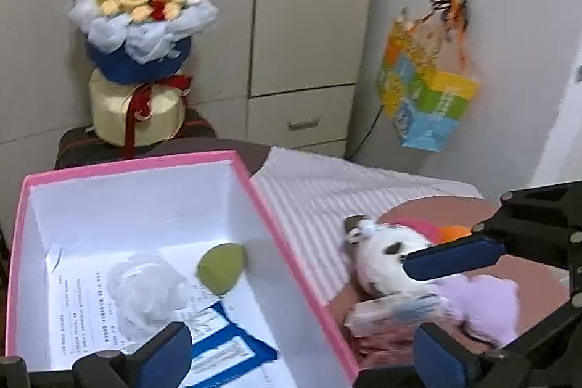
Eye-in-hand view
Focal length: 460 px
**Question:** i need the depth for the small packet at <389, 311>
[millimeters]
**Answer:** It's roughly 384 millimeters from the lens.

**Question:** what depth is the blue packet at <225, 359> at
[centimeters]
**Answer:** Depth: 34.9 centimeters.

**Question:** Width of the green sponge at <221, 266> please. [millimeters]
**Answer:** Approximately 53 millimeters.

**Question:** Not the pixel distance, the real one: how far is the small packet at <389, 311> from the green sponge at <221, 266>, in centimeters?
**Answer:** That's roughly 15.9 centimeters.

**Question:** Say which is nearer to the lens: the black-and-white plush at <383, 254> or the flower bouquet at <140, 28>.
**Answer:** The black-and-white plush is the nearer one.

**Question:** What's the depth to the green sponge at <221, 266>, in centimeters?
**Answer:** Close to 42.4 centimeters.

